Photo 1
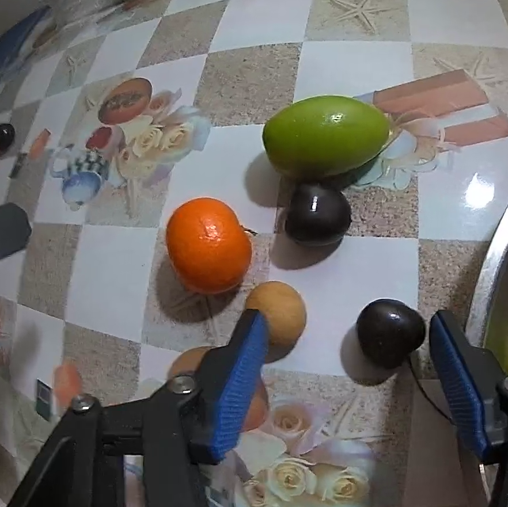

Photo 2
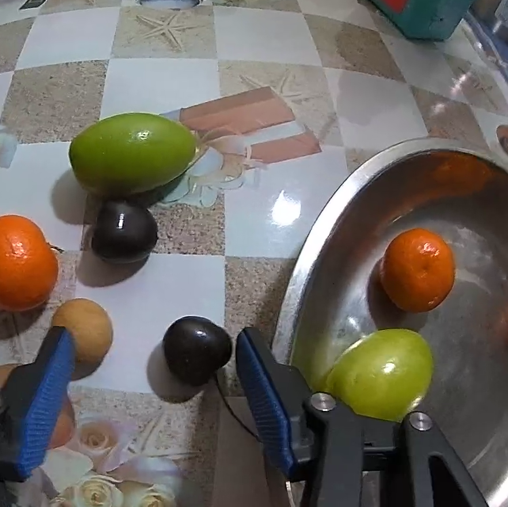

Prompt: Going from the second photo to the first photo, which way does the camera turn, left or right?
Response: left

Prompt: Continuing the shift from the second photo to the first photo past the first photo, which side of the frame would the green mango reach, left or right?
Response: right

